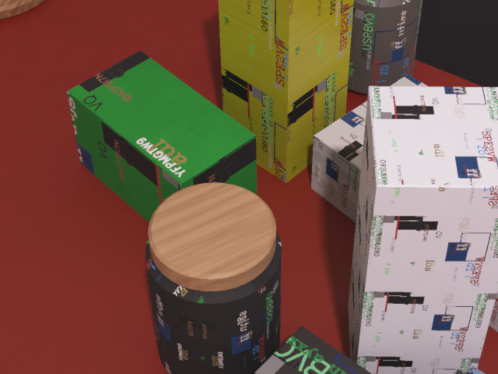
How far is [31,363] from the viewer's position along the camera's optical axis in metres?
0.666

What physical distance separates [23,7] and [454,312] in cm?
52.5

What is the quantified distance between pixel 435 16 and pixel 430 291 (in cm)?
78.6

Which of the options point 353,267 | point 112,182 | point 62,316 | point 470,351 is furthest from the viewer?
point 112,182

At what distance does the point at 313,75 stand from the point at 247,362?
21.5cm

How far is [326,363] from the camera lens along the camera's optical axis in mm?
589

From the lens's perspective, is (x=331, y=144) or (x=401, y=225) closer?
(x=401, y=225)

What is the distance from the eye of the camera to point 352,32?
2.617ft

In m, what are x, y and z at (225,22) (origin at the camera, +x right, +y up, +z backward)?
(-0.017, 0.115, -0.715)

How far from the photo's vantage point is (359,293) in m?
0.594

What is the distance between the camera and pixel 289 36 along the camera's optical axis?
673mm

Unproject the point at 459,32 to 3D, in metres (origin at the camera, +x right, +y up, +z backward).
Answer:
(0.263, 0.193, -1.277)

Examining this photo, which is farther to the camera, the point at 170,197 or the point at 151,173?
the point at 151,173

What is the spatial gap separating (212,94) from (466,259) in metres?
0.359

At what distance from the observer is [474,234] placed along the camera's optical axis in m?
0.523

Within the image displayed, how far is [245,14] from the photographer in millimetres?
693

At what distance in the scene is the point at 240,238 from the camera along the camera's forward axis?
58.1 centimetres

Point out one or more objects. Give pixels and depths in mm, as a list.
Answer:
- box [156,135]: 705 mm
